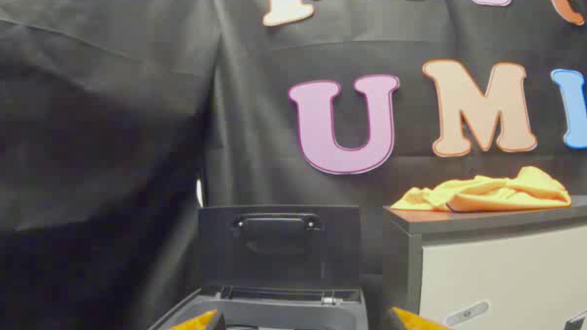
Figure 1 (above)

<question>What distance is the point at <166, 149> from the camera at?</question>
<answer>0.71 meters from the camera.</answer>
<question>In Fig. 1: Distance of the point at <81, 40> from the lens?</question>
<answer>About 0.46 meters.</answer>
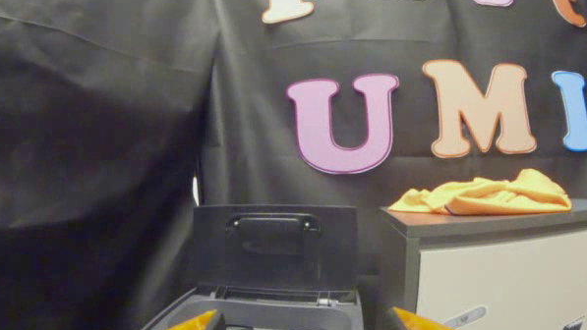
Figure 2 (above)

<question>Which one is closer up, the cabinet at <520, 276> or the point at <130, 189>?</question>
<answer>The cabinet at <520, 276>, by the look of it.</answer>
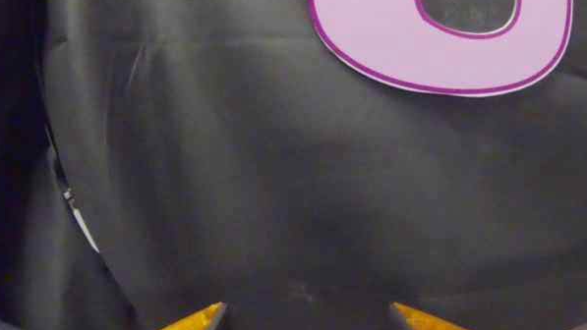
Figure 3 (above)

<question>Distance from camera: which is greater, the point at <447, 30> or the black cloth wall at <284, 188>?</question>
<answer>Looks like the black cloth wall at <284, 188>.</answer>
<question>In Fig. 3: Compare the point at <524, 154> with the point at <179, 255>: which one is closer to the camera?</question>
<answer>Looks like the point at <524, 154>.</answer>
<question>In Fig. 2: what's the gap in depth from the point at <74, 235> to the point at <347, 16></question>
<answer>Roughly 0.38 meters.</answer>
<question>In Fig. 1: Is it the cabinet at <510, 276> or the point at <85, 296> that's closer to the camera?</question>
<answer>The cabinet at <510, 276>, I think.</answer>
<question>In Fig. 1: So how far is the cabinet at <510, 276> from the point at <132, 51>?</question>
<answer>That's roughly 0.77 meters.</answer>
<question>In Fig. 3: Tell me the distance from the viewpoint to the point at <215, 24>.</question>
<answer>Roughly 0.27 meters from the viewpoint.</answer>
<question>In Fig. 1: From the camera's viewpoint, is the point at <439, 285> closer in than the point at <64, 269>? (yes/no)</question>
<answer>yes</answer>
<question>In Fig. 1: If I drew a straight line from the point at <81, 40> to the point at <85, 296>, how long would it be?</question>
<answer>0.54 meters or so.</answer>
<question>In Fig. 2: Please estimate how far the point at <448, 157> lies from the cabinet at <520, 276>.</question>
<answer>It comes to 0.55 meters.</answer>
